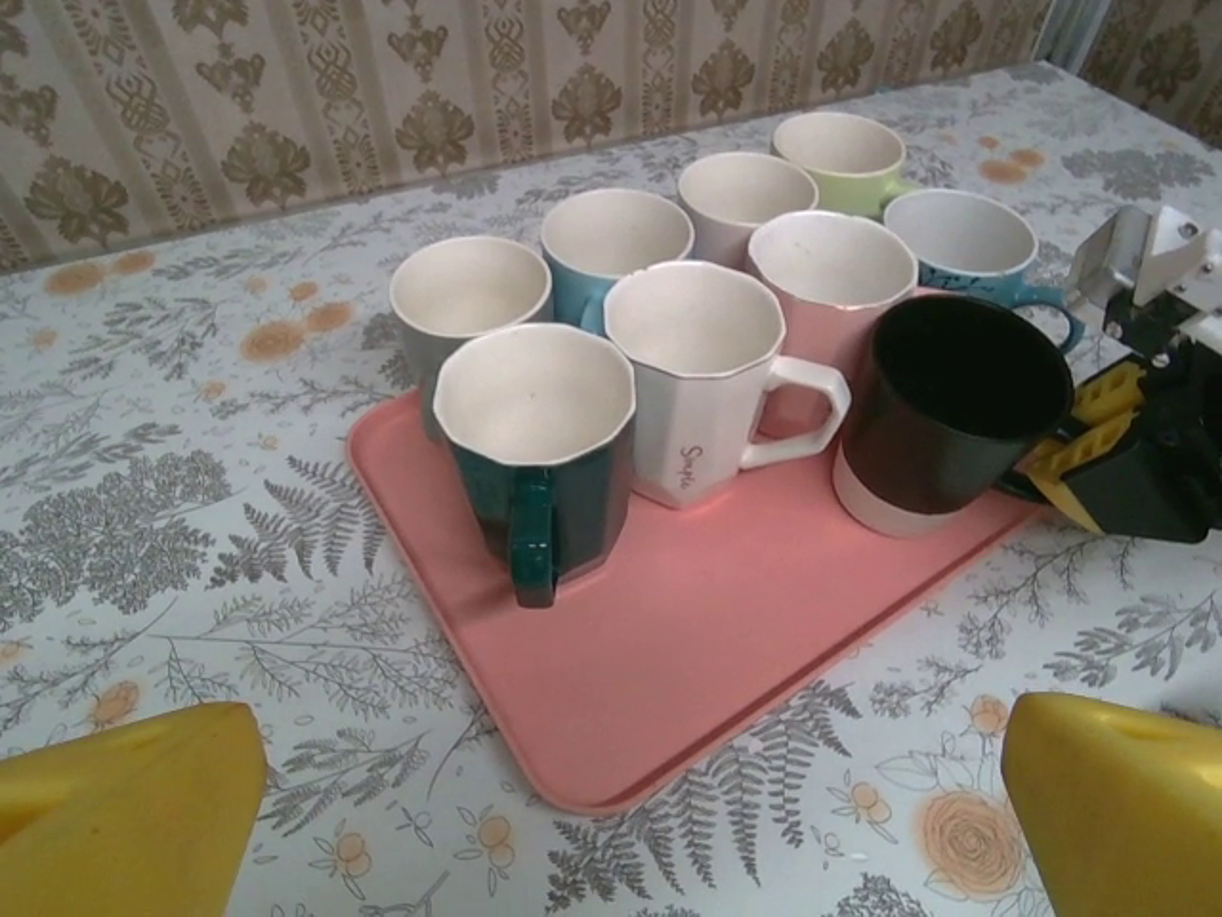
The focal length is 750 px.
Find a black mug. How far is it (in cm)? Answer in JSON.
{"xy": [965, 386], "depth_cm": 37.1}
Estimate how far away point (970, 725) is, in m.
0.330
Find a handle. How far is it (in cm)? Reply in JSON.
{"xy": [531, 505], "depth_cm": 28.1}
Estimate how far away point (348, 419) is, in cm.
45.1
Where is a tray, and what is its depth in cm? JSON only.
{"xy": [722, 602], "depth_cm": 36.7}
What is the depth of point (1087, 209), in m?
0.608
